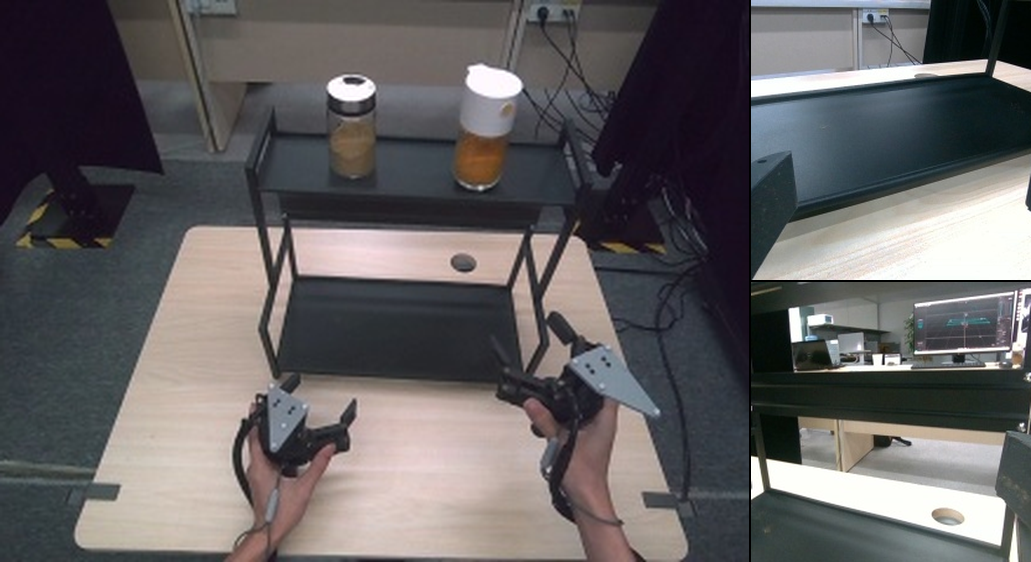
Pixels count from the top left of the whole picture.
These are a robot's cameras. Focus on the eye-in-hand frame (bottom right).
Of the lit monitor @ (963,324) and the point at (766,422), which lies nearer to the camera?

That's the point at (766,422).

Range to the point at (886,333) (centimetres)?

It's 536.3 cm away.

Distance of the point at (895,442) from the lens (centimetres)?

Estimated at 268.2 cm.

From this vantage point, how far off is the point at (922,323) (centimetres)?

That's 205.0 cm.

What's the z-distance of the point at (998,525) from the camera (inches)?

Estimated at 14.1 in.

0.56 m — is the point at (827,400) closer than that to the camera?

yes

